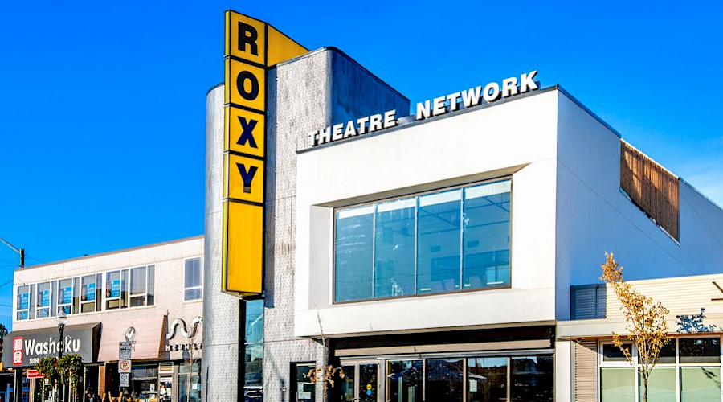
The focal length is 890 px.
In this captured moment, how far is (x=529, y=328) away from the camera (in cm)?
2053

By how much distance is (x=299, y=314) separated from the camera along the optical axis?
80.3ft

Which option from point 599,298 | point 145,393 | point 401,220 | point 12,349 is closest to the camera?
point 599,298

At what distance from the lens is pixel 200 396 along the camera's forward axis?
94.5 ft

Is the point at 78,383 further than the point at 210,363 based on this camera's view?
Yes

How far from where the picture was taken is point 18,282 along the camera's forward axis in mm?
41125

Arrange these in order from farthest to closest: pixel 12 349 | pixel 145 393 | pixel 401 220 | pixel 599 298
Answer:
pixel 12 349, pixel 145 393, pixel 401 220, pixel 599 298

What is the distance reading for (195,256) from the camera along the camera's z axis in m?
32.4

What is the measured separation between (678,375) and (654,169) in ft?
30.4

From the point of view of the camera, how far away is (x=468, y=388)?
21.4m

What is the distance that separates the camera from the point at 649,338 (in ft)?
56.3

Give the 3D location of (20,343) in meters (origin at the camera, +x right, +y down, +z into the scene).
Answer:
(-15.04, 6.29, 39.31)

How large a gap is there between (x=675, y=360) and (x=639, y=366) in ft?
2.39

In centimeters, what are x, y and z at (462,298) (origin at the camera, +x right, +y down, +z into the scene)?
(237, 229, 2095)

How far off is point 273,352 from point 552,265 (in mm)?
9532

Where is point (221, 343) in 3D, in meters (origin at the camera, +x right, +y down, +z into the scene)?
(-4.25, 4.32, 27.02)

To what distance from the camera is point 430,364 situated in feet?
73.3

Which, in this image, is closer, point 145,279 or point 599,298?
point 599,298

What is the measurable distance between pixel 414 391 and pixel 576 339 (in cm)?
500

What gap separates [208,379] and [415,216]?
9.07 m

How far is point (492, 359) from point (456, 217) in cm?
349

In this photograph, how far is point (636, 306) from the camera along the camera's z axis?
17.1m

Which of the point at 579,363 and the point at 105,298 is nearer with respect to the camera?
the point at 579,363
